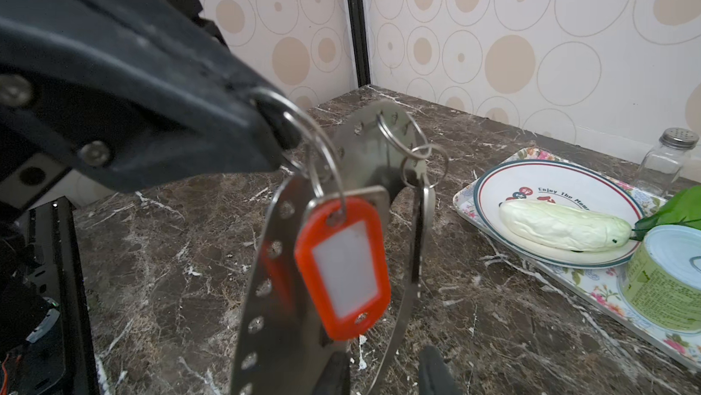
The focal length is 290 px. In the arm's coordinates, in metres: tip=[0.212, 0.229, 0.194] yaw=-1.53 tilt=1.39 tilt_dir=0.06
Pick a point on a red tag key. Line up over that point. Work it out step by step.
Red tag key: pixel (346, 268)
Where the gripper would land: (385, 365)
Gap right in the picture ~ -0.005 m
Gap up in the picture ~ -0.002 m
Picture right, in the arm's axes = (cos(yaw), sin(yaw)) = (cos(-1.53), sin(-1.53)) = (0.041, -0.999)
Picture up, in the arm's axes = (-sin(yaw), cos(yaw)) = (0.999, 0.041)
Move = gap right * picture right + gap up * picture up = -0.005 * (0.041, -0.999) + (-0.002) * (0.999, 0.041) = (-0.002, 0.005) m
Target = tip + move = (0.212, 0.229) + (-0.002, 0.005) = (0.210, 0.234) m
Length of the move = sqrt((-0.002)**2 + 0.005**2) = 0.005 m
Lined up already (within 0.02 m)? 0.005 < 0.02, so yes
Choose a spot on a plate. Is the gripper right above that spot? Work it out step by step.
Plate: pixel (550, 179)
Where the gripper would land: (385, 365)
Gap right in the picture ~ 0.236 m
Gap up in the picture ~ 0.320 m
Picture right, in the arm's axes = (cos(yaw), sin(yaw)) = (cos(-1.53), sin(-1.53)) = (0.041, -0.999)
Picture up, in the arm's axes = (-sin(yaw), cos(yaw)) = (0.999, 0.041)
Move = gap right * picture right + gap up * picture up = 0.236 * (0.041, -0.999) + 0.320 * (0.999, 0.041) = (0.329, -0.223) m
Target = tip + move = (0.212, 0.229) + (0.329, -0.223) = (0.541, 0.006) m
Length of the move = sqrt(0.329**2 + (-0.223)**2) = 0.397 m
Lined up (within 0.02 m)? 0.397 >= 0.02, so no
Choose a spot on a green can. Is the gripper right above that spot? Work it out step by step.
Green can: pixel (692, 276)
Where the gripper would land: (385, 365)
Gap right in the picture ~ 0.254 m
Gap up in the picture ~ 0.117 m
Picture right, in the arm's axes = (cos(yaw), sin(yaw)) = (cos(-1.53), sin(-1.53)) = (0.041, -0.999)
Picture up, in the arm's axes = (-sin(yaw), cos(yaw)) = (0.999, 0.041)
Move = gap right * picture right + gap up * picture up = 0.254 * (0.041, -0.999) + 0.117 * (0.999, 0.041) = (0.127, -0.249) m
Target = tip + move = (0.212, 0.229) + (0.127, -0.249) = (0.339, -0.020) m
Length of the move = sqrt(0.127**2 + (-0.249)**2) = 0.280 m
Lined up (within 0.02 m)? 0.280 >= 0.02, so no
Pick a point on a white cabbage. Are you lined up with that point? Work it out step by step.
White cabbage: pixel (564, 224)
Where the gripper would land: (385, 365)
Gap right in the picture ~ 0.188 m
Gap up in the picture ~ 0.195 m
Picture right, in the arm's axes = (cos(yaw), sin(yaw)) = (cos(-1.53), sin(-1.53)) = (0.041, -0.999)
Picture up, in the arm's axes = (-sin(yaw), cos(yaw)) = (0.999, 0.041)
Move = gap right * picture right + gap up * picture up = 0.188 * (0.041, -0.999) + 0.195 * (0.999, 0.041) = (0.203, -0.180) m
Target = tip + move = (0.212, 0.229) + (0.203, -0.180) = (0.415, 0.049) m
Length of the move = sqrt(0.203**2 + (-0.180)**2) = 0.271 m
Lined up (within 0.02 m)? 0.271 >= 0.02, so no
